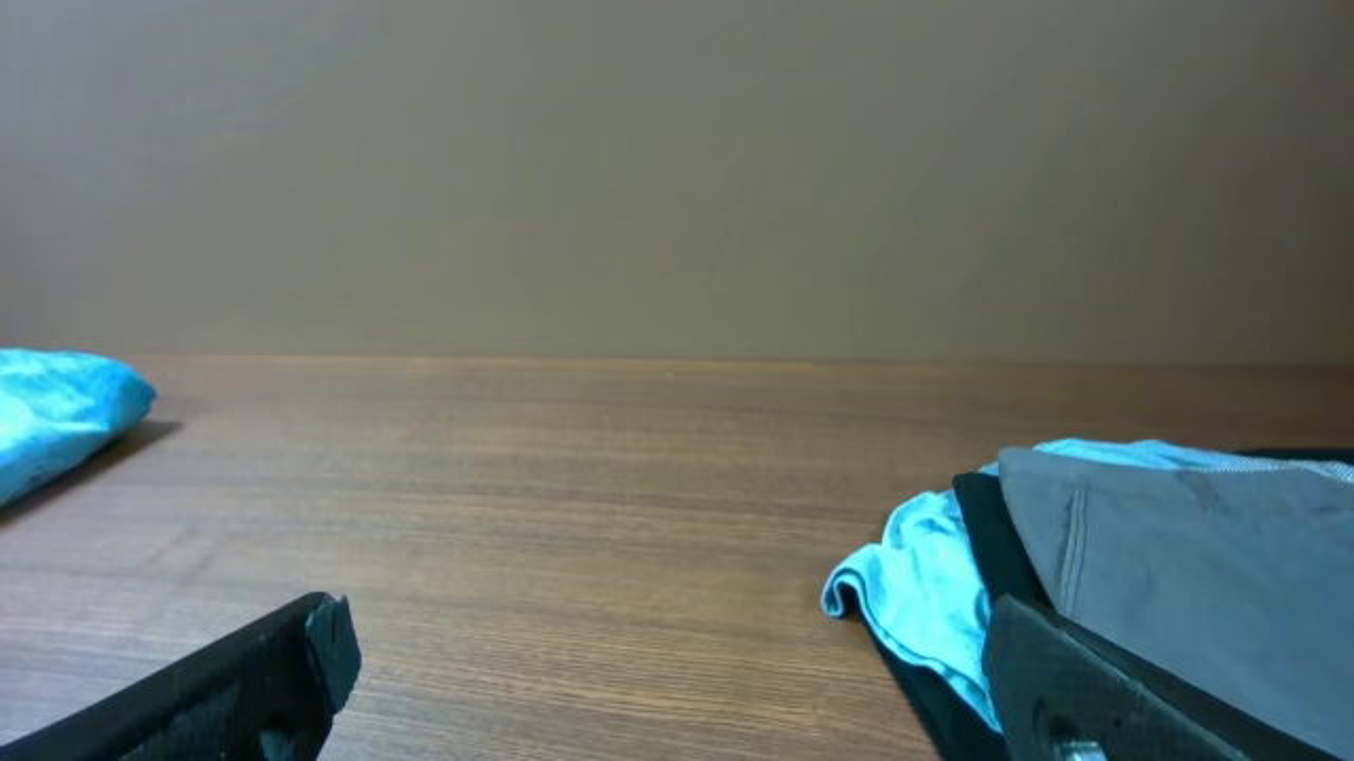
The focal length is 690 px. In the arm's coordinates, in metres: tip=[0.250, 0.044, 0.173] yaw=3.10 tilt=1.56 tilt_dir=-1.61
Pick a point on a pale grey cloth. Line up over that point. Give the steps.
Pale grey cloth: pixel (1192, 561)
Going straight down, the gripper lands: below the image
Error right in the image ≈ 0.238 m
Error up in the image ≈ 0.185 m
Image right, in the arm's axes = (cos(yaw), sin(yaw)) = (cos(3.10), sin(3.10)) = (-0.999, 0.042)
Image up, in the arm's axes = (-sin(yaw), cos(yaw)) = (-0.042, -0.999)
Move = error right × image right + error up × image up = 0.238 × (-0.999, 0.042) + 0.185 × (-0.042, -0.999) = (-0.246, -0.175) m
Goal = tip + move = (0.250, 0.044) + (-0.246, -0.175) = (0.004, -0.131) m
Distance to move = √((-0.246)² + (-0.175)²) = 0.302 m
Already lined up (within 0.02 m)? 0.302 ≥ 0.02, so no
